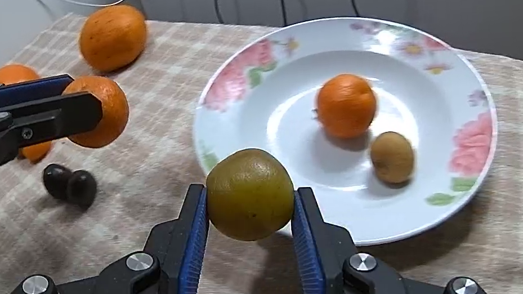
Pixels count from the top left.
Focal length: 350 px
Query: Which direction, right or left, would a camera pan that heads away from the flowered white plate at 464,159?
Result: left
Query: Considering only the green-brown round fruit at 250,194 and the small brown fruit at 392,157, is the small brown fruit at 392,157 in the foreground or the background?
Result: the background
Query: After the wrist spins the camera 360 degrees about its viewing axis, where does the flowered white plate at 464,159 appear, right or left?
Result: right
Query: Sharing only one half of the picture, left or right, which half would mostly leave out the small brown fruit at 392,157?
Result: left
Query: First claim: the small brown fruit at 392,157 is nearer the camera than the green-brown round fruit at 250,194. Second claim: the green-brown round fruit at 250,194 is nearer the camera than the small brown fruit at 392,157. Which is true, the second claim or the first claim?
Result: the second claim
Query: Which way would you flick the green-brown round fruit at 250,194, left or right from the camera's view, to widen its gap to the small brown fruit at 392,157?
Result: left
